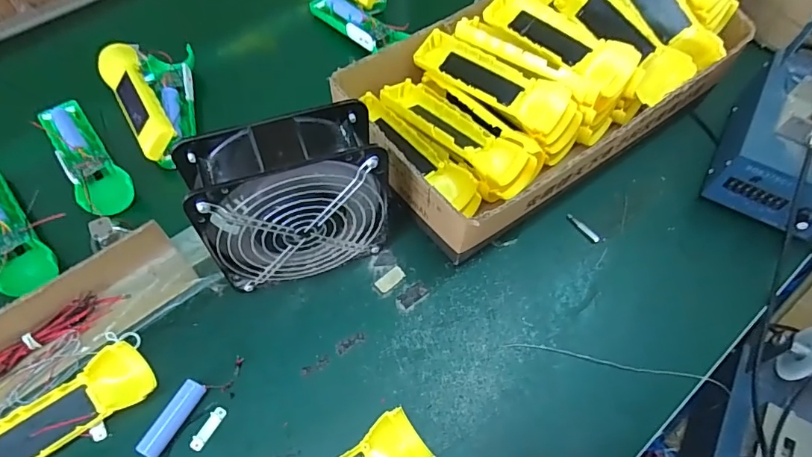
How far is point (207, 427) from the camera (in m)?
0.394
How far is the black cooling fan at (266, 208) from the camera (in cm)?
40.3
